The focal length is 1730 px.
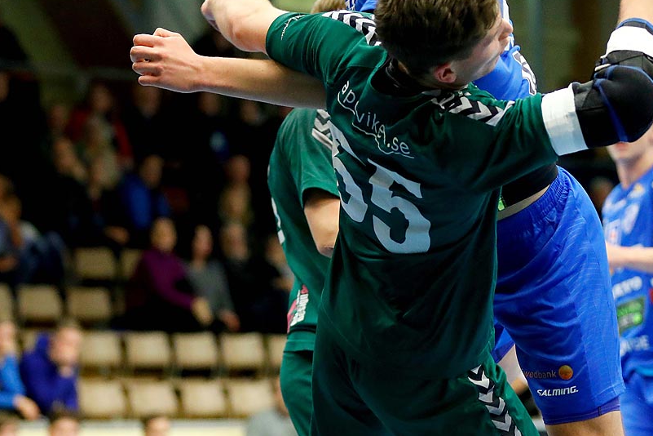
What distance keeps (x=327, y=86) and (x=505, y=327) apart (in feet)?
3.18

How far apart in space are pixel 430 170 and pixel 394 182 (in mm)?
102

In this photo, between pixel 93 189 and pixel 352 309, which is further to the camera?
pixel 93 189

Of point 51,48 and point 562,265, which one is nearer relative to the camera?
point 562,265

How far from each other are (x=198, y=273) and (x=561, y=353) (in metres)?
11.3

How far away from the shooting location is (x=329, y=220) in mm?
4335

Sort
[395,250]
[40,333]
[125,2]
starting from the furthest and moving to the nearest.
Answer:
[125,2]
[40,333]
[395,250]

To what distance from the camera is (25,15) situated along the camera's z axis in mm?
20951

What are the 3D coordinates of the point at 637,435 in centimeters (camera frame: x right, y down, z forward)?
(124, 87, 688)

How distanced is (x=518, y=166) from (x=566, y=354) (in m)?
0.88

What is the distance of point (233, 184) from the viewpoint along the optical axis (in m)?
16.9

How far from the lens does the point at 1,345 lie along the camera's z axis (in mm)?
12803

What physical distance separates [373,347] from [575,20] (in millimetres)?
22576

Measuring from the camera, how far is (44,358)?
43.7 ft

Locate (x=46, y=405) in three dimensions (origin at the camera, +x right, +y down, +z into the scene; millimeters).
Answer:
(-2099, 1408, 13175)

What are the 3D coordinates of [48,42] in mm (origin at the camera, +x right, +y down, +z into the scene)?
(-3319, -2092, 20995)

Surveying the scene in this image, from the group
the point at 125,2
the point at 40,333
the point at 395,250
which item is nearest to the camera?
the point at 395,250

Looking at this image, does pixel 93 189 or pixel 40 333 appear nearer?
pixel 40 333

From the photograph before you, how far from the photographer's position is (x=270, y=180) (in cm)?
479

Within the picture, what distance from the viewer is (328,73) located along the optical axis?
12.3 ft

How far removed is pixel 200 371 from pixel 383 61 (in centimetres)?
1159

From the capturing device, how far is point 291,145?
15.1 feet

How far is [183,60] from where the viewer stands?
394 centimetres
